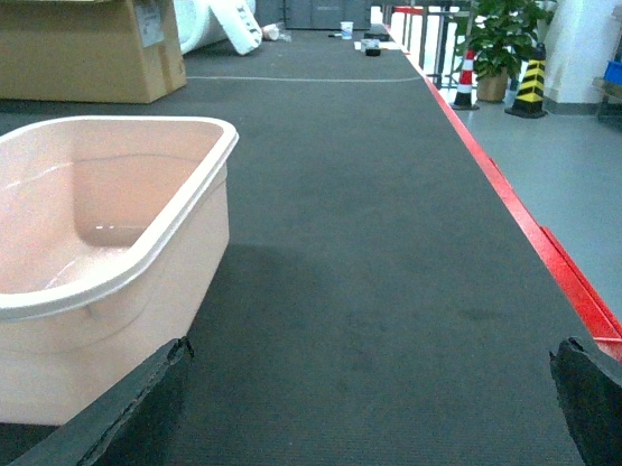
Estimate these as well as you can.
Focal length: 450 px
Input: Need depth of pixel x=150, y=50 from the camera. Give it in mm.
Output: 1204 mm
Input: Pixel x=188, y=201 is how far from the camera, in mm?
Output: 337 mm
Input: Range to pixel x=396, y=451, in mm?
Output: 313 mm
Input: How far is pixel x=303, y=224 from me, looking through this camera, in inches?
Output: 24.3 in
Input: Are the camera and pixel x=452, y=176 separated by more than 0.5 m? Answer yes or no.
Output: yes
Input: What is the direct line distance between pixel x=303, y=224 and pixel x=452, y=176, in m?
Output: 0.310 m
